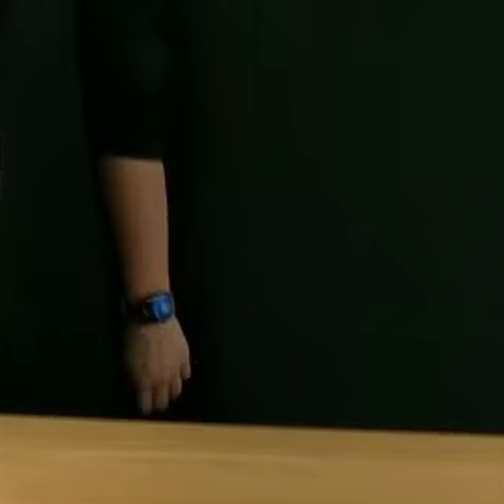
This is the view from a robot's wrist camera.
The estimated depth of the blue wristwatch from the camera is 73.0 centimetres.
